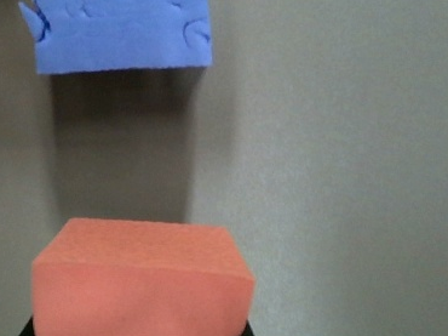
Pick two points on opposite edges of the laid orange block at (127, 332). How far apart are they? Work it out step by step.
Real size ~ 5.5 cm
Edge pixels: (35, 331), (239, 334)
Size in pixels = sqrt((239 - 35)**2 + (334 - 331)**2) = 204 px
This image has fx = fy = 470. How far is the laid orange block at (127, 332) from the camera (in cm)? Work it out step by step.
Depth = focal length * real size / size in pixels = 470 * 5.5 / 204 = 12.7 cm
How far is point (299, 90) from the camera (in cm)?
21.2
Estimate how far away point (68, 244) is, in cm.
13.9
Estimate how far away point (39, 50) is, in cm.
15.6
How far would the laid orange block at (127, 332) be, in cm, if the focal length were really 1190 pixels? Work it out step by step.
Depth = focal length * real size / size in pixels = 1190 * 5.5 / 204 = 32.1 cm
